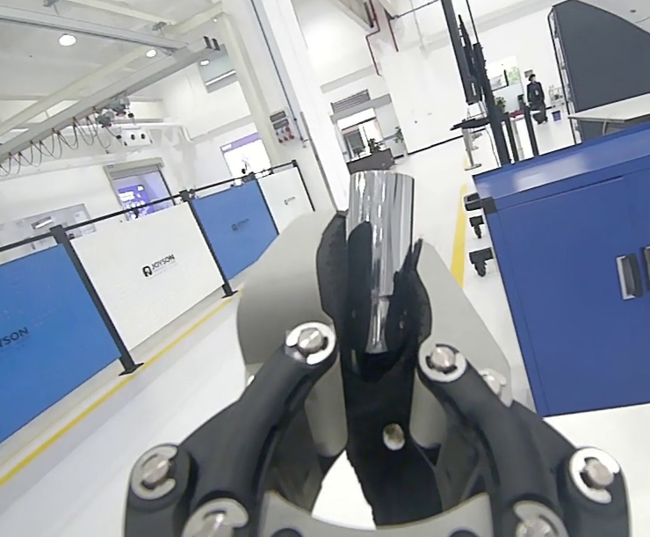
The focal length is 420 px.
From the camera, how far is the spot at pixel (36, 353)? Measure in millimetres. 2906 mm
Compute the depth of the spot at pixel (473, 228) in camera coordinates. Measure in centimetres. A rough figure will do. 365 cm
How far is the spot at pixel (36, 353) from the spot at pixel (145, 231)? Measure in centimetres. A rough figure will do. 131 cm
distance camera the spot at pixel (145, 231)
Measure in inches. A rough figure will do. 151 in
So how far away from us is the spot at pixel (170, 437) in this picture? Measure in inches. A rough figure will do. 86 in
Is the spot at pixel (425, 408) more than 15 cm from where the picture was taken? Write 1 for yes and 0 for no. 0
